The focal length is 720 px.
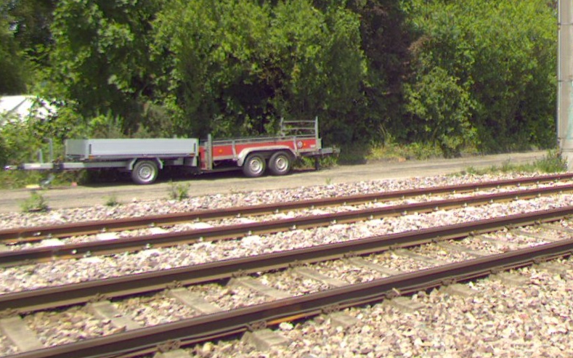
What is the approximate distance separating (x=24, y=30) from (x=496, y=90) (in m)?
17.9

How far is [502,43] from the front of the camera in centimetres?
2317

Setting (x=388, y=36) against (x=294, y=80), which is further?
(x=388, y=36)

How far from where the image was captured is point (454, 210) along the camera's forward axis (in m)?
11.1

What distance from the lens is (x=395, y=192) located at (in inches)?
495

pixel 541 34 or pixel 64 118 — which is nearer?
pixel 64 118

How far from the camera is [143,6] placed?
730 inches

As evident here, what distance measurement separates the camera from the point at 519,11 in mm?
23914

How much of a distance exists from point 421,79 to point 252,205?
12.6 m

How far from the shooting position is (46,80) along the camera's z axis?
17962mm

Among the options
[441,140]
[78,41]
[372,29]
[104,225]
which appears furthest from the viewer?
[441,140]

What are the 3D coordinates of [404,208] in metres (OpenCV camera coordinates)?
(1.77, 0.43, 10.74)

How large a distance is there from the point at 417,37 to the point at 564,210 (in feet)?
46.8

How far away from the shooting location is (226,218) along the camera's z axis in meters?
10.8

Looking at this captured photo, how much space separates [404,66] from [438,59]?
149cm

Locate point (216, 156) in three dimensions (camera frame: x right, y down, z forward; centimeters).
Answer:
(-150, -51, 1640)

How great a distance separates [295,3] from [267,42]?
1.69 meters

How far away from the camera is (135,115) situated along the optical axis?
17827 mm

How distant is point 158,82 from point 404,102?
8.06 meters

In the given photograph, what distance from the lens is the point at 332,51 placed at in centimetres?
1948

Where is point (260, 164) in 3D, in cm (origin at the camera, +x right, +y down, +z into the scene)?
(-56, -33, 1686)

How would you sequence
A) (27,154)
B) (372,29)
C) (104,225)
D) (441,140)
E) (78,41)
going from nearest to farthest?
(104,225), (27,154), (78,41), (372,29), (441,140)

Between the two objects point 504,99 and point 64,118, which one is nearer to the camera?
point 64,118
